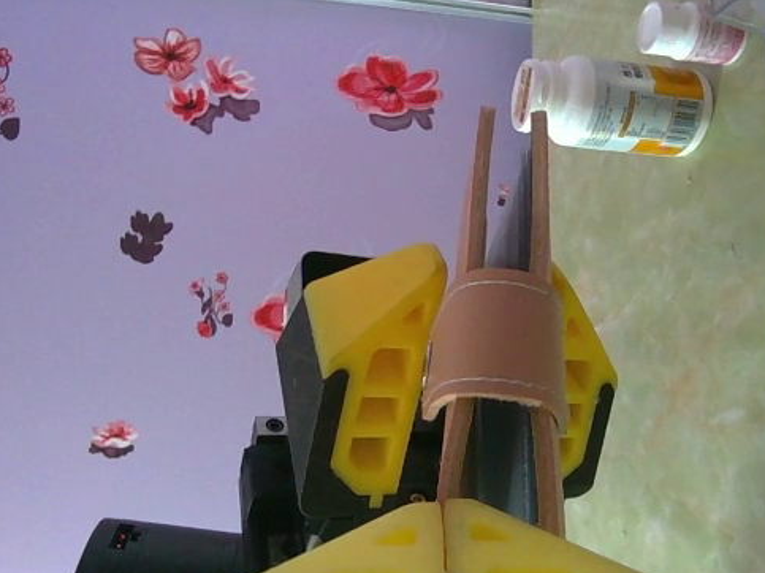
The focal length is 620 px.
Can you estimate how long the white bottle near column 602, row 103 is? (in centimeters) No need to be exact. Answer in a sentence.
=> Along its longest axis, the white bottle near column 602, row 103 measures 11 cm.
What's the camera depth reading for the white bottle near column 602, row 103? (in centimeters) No need to be exact. Answer in a sentence.
=> The distance between the lens and the white bottle near column 602, row 103 is 34 cm.
Width across the white bottle near column 602, row 103, please. (in centimeters) No need to be exact. Answer in a sentence.
=> The real width of the white bottle near column 602, row 103 is roughly 5 cm.
